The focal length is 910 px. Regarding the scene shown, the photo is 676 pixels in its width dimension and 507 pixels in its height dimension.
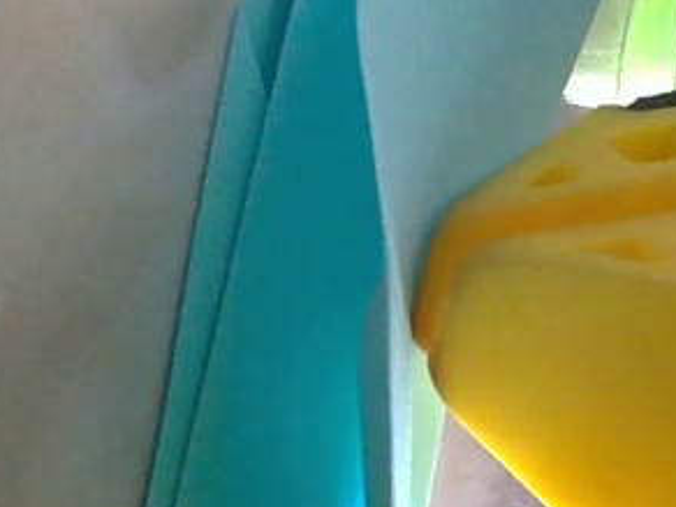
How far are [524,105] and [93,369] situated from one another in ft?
0.193

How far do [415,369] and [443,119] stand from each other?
2.4 centimetres

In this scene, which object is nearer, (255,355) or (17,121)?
(17,121)

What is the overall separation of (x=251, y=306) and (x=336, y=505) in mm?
31

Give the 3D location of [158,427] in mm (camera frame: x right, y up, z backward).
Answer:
(-13, -13, -67)

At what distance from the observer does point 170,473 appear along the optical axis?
0.069 meters

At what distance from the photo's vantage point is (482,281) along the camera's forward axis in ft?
0.255

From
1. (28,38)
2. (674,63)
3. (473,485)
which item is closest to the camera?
(28,38)

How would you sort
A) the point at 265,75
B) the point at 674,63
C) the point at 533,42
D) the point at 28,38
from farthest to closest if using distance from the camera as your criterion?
the point at 674,63
the point at 533,42
the point at 265,75
the point at 28,38

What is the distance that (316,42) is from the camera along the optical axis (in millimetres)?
72

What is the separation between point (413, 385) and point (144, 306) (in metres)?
0.035

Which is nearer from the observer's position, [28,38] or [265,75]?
[28,38]

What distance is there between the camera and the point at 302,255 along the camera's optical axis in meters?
0.077

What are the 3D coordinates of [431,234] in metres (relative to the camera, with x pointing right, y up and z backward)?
(0.009, 0.002, -0.088)

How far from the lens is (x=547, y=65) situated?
4.01 inches

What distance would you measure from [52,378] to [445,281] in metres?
0.040

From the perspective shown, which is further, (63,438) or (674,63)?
(674,63)

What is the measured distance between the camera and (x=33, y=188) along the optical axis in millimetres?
50

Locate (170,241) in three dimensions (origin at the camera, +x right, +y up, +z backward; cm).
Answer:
(-1.1, 0.1, -6.3)

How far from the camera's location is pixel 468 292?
79 millimetres

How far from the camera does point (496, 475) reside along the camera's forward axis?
193mm

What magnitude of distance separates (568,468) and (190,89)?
0.141 ft

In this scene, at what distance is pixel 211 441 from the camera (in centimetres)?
7.2
